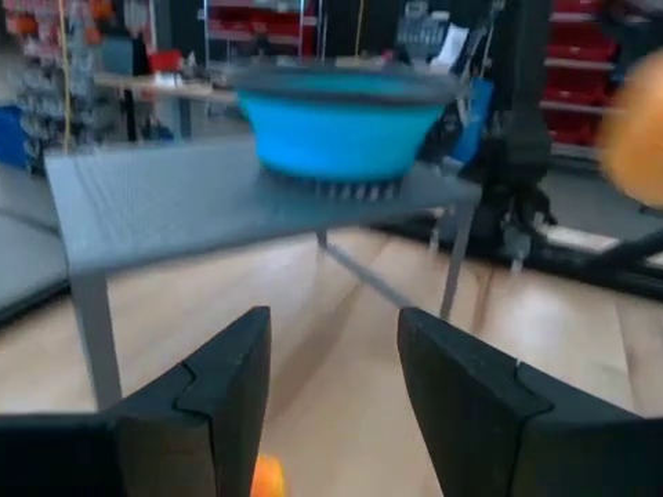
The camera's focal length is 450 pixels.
Prompt: The blue bowl at x=341, y=116 is less than 0.68 metres from camera, true?
A: Yes
B: No
Response: A

Prompt: Depth of the grey perforated stand at x=212, y=195 from the viewer?
A: 0.33 metres
B: 0.56 metres
Response: A

Prompt: Length of the straight line joining the grey perforated stand at x=212, y=195 and the spot at pixel x=354, y=262?
A: 0.27 metres
B: 1.23 metres
C: 0.45 metres
D: 0.75 metres
Response: A

